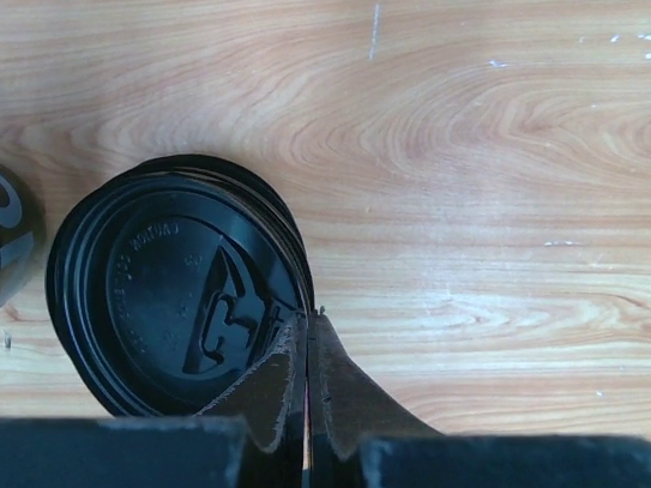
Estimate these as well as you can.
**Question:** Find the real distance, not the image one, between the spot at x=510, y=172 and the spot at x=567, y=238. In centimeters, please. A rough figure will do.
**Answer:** About 4 centimeters.

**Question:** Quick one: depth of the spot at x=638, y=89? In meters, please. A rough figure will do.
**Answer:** About 0.24 meters from the camera.

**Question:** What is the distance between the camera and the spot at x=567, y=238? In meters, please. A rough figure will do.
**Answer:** Looks like 0.25 meters.

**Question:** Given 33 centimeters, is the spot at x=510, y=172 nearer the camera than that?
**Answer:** Yep.

